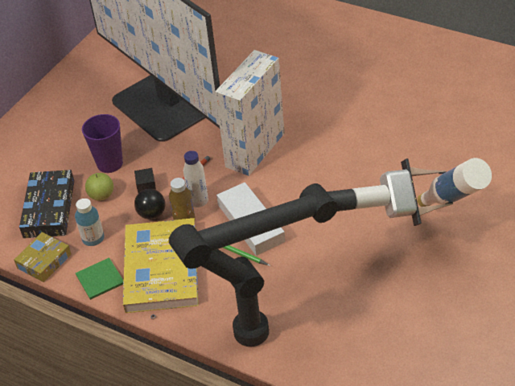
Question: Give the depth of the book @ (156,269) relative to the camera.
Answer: Roughly 7 ft.

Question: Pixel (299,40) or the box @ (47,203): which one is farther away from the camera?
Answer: Pixel (299,40).

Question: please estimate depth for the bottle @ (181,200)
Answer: Roughly 7 ft.

